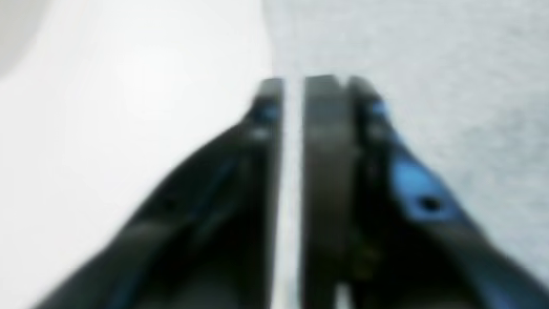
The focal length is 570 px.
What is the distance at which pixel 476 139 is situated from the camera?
326 mm

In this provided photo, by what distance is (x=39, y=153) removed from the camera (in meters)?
0.41

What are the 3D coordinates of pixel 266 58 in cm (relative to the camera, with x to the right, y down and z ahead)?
(-0.5, -7.1, 42.4)

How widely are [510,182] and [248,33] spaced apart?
240 mm

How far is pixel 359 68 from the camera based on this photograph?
0.39 metres

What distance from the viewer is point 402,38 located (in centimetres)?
40.2

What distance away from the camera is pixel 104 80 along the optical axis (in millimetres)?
455

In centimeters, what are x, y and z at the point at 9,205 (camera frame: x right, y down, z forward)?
(-17.1, 3.3, 38.6)

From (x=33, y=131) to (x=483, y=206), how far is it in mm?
321

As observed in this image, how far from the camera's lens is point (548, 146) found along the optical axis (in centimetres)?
31.0

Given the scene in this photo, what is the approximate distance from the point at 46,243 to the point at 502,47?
1.036 ft

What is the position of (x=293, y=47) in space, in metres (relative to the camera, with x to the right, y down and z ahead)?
(0.015, -0.079, 0.424)

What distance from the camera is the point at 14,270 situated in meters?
0.35

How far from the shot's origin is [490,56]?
369mm

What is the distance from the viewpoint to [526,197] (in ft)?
0.96
